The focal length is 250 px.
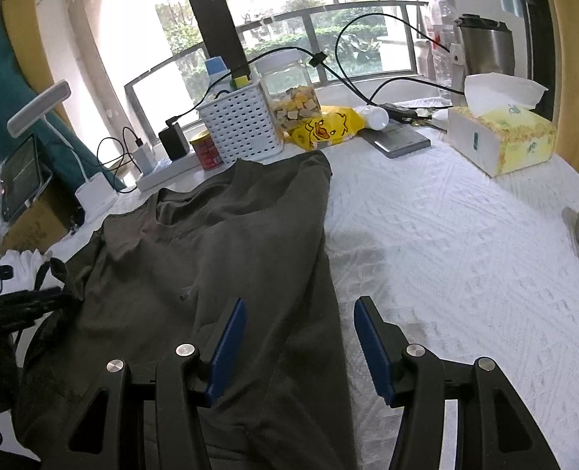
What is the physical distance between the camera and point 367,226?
0.675ft

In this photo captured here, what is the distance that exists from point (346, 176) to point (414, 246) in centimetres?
12.4

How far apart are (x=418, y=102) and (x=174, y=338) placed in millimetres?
499

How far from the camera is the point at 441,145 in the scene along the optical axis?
25.7cm

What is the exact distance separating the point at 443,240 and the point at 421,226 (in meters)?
0.023

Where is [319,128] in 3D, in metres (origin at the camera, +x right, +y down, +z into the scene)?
(0.039, -0.142, 0.312)

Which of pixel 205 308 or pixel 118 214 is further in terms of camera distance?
pixel 118 214

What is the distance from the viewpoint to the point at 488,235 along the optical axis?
0.153m

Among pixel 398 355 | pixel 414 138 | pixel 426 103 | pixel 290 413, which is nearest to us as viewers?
pixel 398 355

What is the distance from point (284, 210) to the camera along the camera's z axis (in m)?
0.229

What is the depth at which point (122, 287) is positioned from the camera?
0.250m

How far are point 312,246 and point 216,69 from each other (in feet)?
1.127

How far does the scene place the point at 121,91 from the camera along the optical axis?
1472mm

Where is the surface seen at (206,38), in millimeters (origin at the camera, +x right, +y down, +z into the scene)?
(-167, -382, 360)

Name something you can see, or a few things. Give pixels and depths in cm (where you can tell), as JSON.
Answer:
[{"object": "white perforated basket", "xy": [242, 128], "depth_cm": 34.0}, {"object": "white desk lamp", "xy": [41, 107]}, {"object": "small tablet screen", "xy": [21, 177]}, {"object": "steel tumbler", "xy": [485, 46]}, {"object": "white textured tablecloth", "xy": [446, 230], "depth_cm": 17.2}, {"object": "yellow duck-printed bag", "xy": [327, 128], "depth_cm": 31.3}]

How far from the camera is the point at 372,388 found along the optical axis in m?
0.116

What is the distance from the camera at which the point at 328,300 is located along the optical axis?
16.1 cm

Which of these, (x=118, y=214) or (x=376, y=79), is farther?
(x=376, y=79)
